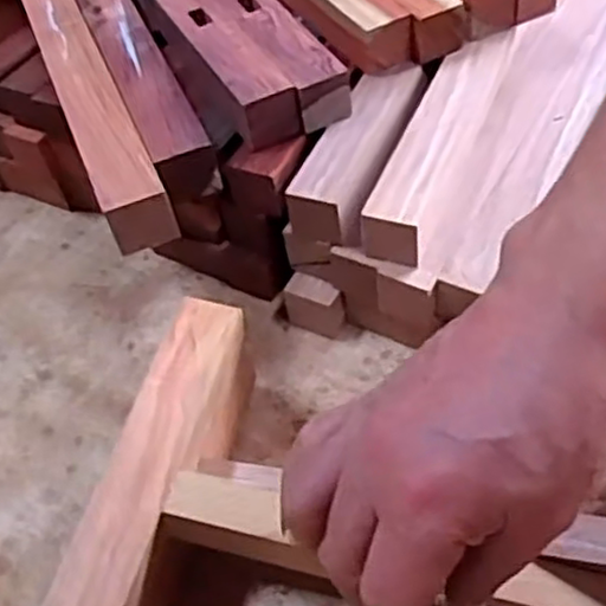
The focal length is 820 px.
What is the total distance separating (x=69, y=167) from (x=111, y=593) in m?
0.306

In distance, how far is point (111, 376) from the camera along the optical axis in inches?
18.47

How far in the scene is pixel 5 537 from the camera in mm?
414

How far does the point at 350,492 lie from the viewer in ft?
0.921

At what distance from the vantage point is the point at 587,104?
19.23 inches

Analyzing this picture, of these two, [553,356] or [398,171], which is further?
[398,171]

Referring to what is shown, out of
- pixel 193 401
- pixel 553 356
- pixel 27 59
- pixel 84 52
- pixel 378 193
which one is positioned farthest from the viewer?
pixel 27 59

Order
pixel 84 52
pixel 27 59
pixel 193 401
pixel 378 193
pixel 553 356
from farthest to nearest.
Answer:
pixel 27 59 > pixel 84 52 > pixel 378 193 > pixel 193 401 > pixel 553 356

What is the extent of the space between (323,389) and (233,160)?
0.133 meters

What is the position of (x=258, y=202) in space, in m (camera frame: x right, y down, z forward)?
(-0.024, -0.055, 0.452)

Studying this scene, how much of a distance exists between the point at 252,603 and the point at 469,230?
21.4cm

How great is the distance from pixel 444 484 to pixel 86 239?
1.209 feet

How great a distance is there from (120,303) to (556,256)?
0.309m

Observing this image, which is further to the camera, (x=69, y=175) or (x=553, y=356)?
(x=69, y=175)

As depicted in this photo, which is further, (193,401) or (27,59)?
(27,59)

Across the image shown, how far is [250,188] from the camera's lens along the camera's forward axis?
17.65 inches

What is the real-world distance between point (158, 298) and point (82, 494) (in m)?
0.132

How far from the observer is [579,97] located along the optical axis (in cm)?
49.3

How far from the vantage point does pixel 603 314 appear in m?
0.258

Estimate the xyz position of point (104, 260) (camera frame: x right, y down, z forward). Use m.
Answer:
(-0.126, -0.027, 0.535)

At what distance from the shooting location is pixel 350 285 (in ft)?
1.457

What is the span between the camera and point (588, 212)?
0.881 feet

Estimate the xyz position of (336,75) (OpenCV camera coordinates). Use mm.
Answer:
(18, -121, 435)
